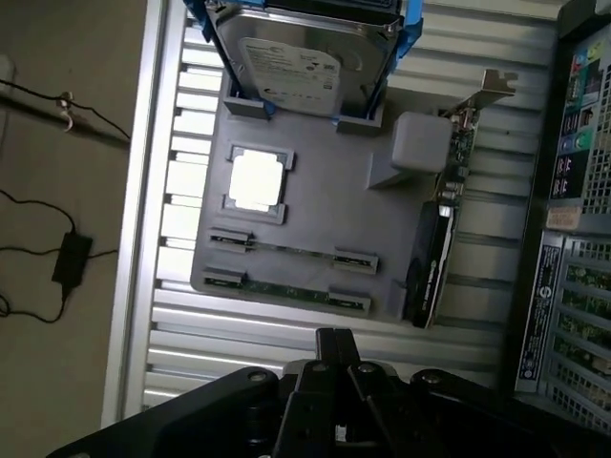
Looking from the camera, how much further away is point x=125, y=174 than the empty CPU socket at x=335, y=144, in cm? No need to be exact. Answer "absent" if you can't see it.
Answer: absent
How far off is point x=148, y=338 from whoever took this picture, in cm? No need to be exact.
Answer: 35 cm.
